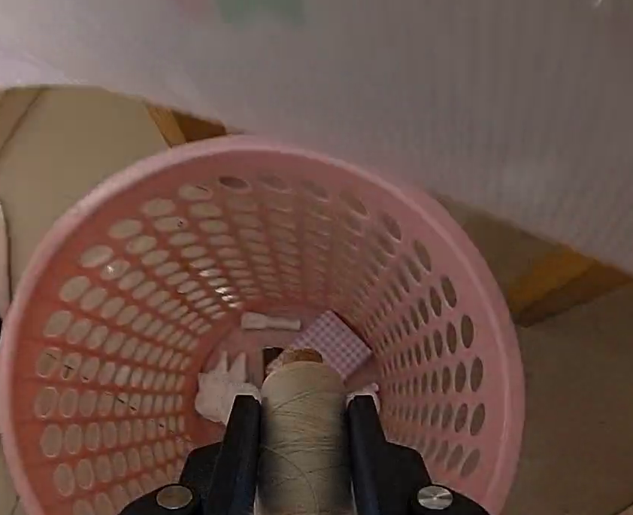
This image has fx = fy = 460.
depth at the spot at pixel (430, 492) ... 3.1 in
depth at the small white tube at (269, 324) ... 15.7 in
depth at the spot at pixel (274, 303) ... 15.6 in
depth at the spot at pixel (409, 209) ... 8.2 in
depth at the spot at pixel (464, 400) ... 8.6 in
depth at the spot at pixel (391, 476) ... 3.4 in
